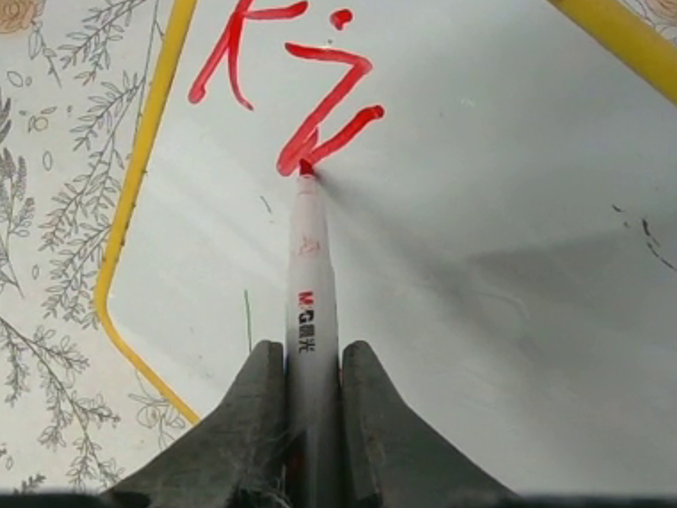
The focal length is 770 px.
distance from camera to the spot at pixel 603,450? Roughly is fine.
18 centimetres

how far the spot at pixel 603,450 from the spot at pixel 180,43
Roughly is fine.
14 centimetres

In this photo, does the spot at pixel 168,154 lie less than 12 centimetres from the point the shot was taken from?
no

